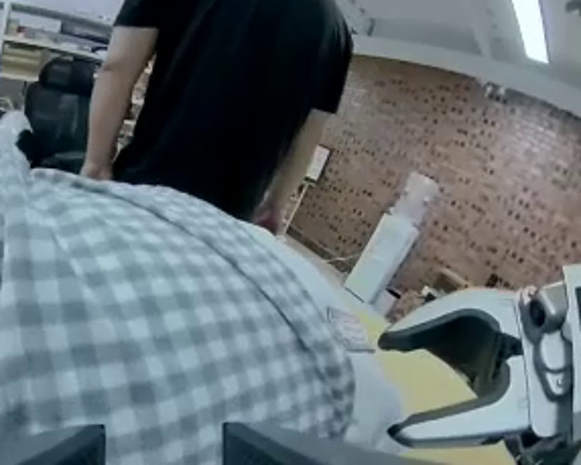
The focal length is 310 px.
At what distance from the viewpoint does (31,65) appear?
223.6cm

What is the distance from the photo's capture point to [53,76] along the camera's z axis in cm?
116.6

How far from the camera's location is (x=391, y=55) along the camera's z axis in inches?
137.82

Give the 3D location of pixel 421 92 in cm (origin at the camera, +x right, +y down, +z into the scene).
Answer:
(141.7, -143.4, 329.0)

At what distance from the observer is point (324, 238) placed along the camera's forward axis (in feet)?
11.664

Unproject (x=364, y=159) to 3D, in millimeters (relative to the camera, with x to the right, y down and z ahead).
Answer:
(800, -770, 3485)

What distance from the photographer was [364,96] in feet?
11.799

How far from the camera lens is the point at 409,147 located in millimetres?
3269

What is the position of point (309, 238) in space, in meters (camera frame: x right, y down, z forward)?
(0.218, 0.067, 3.642)

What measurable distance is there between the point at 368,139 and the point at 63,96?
299.0cm

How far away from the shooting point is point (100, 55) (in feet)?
9.182

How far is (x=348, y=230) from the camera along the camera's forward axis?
343.5 centimetres

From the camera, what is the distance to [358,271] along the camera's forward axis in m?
2.920

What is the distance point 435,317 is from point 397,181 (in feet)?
10.607
